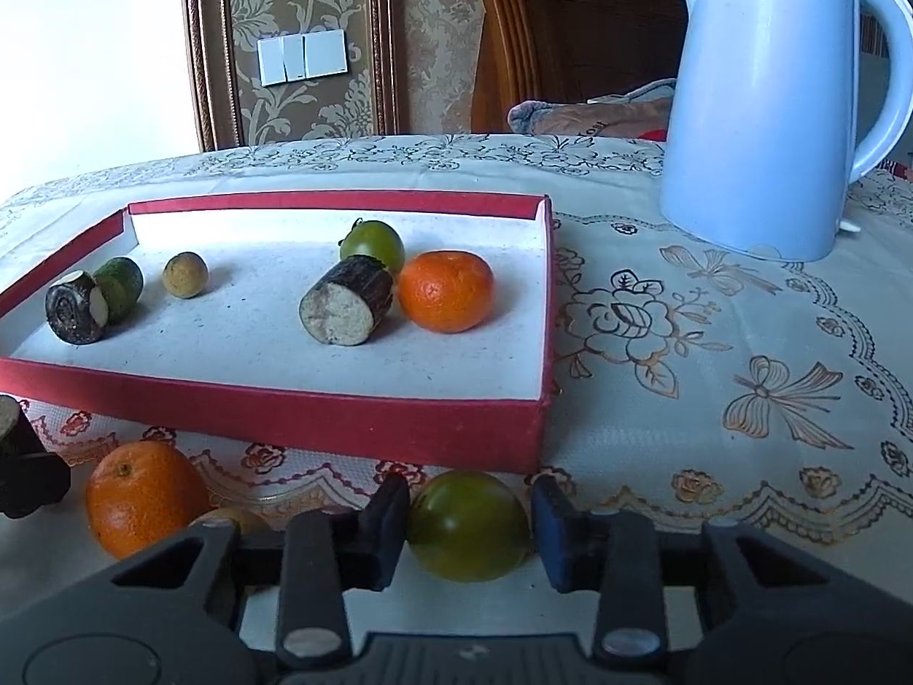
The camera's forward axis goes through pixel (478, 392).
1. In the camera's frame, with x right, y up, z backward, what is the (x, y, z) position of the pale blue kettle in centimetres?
(19.7, 13.2, -31.0)
